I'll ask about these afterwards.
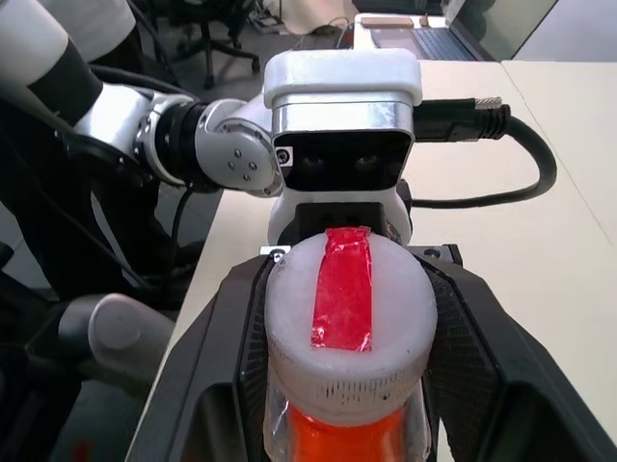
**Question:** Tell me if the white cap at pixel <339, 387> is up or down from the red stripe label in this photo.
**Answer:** down

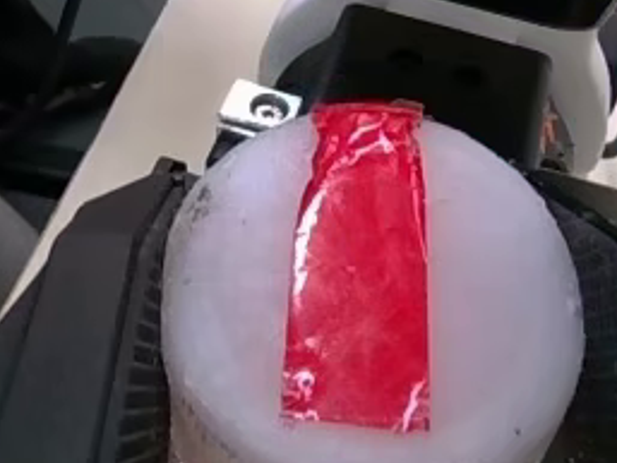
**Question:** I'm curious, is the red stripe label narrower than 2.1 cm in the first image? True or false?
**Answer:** true

